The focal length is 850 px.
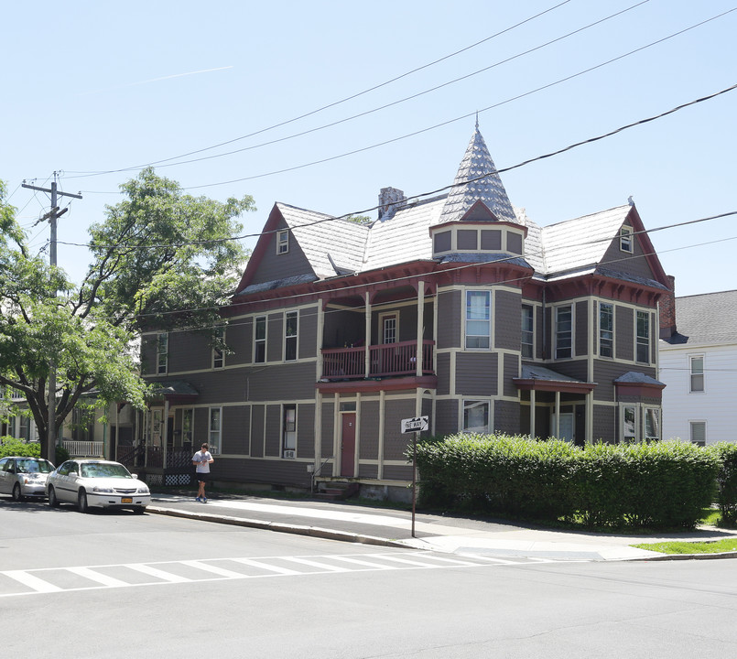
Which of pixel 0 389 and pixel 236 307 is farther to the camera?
pixel 0 389

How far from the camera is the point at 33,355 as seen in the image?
27312 millimetres

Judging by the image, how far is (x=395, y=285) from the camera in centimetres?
2714

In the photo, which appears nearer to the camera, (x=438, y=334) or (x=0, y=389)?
(x=438, y=334)

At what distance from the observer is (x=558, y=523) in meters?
20.8

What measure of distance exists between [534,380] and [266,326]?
11137 mm

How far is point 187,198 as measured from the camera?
33219mm

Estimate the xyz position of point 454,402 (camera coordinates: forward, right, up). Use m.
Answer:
(26.14, 2.64, -2.23)

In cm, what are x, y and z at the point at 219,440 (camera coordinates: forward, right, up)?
(3475, -609, -454)

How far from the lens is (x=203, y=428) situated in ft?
117

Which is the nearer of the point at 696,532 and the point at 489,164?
the point at 696,532

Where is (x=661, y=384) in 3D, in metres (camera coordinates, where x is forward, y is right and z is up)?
(30.69, 10.56, -2.00)

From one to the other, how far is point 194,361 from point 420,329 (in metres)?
14.1

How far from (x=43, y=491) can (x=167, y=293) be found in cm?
850

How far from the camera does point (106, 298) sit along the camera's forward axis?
33.2 m

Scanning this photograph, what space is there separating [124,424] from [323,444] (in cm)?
1396

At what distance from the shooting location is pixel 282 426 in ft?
103

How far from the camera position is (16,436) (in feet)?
178

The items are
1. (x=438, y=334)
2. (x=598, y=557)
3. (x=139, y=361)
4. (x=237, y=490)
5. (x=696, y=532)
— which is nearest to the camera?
(x=598, y=557)

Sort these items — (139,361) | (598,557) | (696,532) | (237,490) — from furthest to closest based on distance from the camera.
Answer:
(139,361), (237,490), (696,532), (598,557)

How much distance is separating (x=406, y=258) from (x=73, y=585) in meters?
20.4

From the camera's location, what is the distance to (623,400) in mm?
29500

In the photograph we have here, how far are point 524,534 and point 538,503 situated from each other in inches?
93.6
